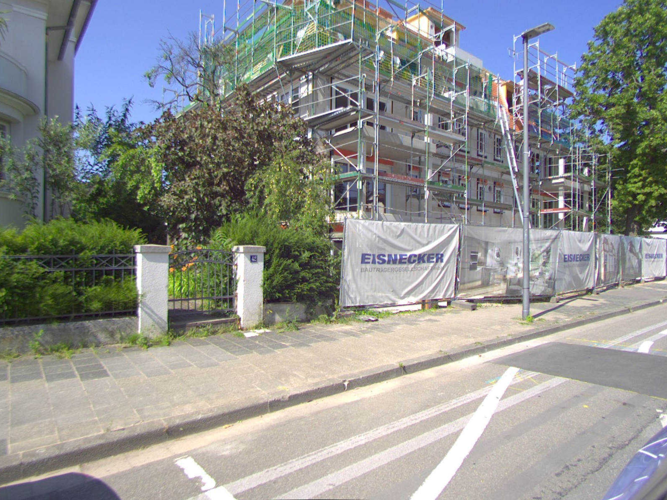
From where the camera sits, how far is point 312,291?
810cm

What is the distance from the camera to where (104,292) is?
596 centimetres

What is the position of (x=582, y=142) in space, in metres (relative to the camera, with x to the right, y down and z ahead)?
(16.15, -6.72, 27.43)

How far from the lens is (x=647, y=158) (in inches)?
1033

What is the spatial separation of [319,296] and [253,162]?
13.8 ft

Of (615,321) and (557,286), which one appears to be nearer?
(615,321)

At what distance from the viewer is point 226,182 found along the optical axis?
32.6 ft

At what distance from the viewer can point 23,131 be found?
1070cm

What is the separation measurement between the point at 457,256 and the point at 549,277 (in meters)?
3.22

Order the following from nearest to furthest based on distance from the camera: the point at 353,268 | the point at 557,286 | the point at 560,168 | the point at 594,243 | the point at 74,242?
the point at 74,242, the point at 353,268, the point at 557,286, the point at 594,243, the point at 560,168

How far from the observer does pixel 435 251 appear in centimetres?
976

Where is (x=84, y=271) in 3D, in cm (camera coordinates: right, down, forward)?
(-361, 30, 587)

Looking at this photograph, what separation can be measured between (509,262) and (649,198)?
23.0 metres

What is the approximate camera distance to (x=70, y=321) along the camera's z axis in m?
5.56

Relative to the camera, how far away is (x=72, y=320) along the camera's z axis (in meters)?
5.64

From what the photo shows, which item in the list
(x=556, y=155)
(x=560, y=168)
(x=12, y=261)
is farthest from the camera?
(x=556, y=155)

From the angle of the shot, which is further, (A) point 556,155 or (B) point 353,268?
(A) point 556,155

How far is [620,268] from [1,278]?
18744 millimetres

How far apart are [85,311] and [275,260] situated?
3.10 metres

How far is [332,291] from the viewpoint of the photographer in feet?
27.6

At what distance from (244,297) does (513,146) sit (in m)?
19.7

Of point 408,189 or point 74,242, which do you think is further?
point 408,189

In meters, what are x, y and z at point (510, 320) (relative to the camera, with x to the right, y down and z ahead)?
(3.58, 1.37, 8.56)
